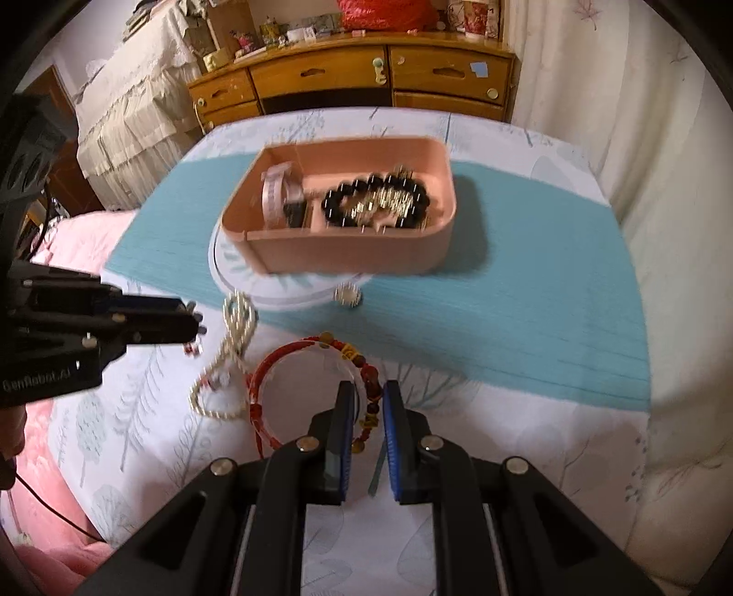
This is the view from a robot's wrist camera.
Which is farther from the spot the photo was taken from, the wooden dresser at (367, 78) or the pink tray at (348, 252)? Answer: The wooden dresser, it's more distant.
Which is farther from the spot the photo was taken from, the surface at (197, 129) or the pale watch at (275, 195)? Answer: The surface at (197, 129), it's more distant.
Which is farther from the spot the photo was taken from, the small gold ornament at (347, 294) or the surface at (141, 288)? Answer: The surface at (141, 288), it's more distant.
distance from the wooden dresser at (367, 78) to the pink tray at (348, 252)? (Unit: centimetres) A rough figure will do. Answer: Approximately 78cm.
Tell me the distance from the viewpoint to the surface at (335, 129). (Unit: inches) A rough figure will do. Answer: The surface at (335, 129) sits about 13in away.
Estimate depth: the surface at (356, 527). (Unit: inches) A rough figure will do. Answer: 5in.
